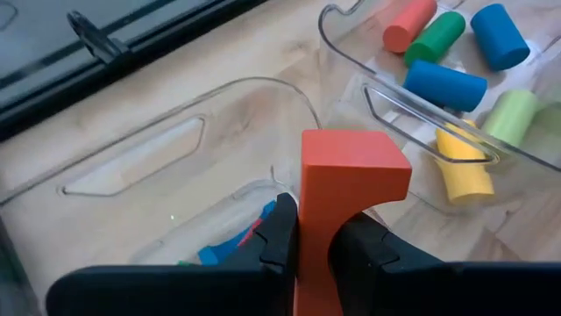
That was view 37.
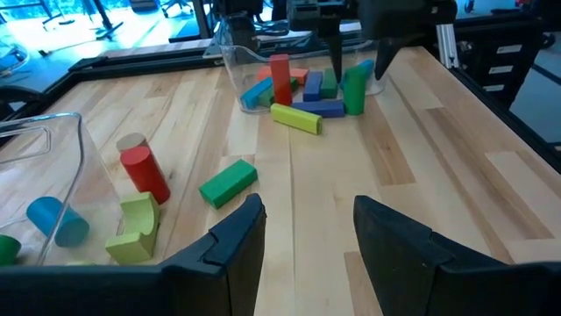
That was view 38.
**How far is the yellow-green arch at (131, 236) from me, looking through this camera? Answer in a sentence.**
It's roughly 24.7 centimeters from the lens.

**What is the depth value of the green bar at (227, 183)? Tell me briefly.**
Maybe 30.6 centimeters.

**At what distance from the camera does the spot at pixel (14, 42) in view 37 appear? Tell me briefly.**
32.3 centimeters.

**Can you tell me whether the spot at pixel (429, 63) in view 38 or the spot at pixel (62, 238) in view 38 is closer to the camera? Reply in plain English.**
The spot at pixel (62, 238) in view 38, by the look of it.

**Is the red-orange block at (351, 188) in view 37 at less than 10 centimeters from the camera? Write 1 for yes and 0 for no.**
1

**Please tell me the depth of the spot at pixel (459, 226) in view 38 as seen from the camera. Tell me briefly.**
Around 25.2 centimeters.

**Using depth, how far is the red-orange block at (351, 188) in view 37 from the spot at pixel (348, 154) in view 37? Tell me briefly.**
Approximately 1.1 centimeters.

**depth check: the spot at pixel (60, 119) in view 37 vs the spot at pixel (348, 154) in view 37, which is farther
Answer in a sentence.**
The spot at pixel (60, 119) in view 37 is deeper.

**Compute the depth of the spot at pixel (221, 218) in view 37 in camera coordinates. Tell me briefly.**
Around 22.6 centimeters.

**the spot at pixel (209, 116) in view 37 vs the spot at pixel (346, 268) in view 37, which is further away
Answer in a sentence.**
The spot at pixel (209, 116) in view 37 is further.

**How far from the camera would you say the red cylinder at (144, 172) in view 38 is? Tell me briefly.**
Around 28.5 centimeters.

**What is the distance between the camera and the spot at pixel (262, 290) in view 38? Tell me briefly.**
Somewhere near 22.9 centimeters.

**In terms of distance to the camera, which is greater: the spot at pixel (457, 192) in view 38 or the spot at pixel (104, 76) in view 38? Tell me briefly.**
Farther: the spot at pixel (104, 76) in view 38

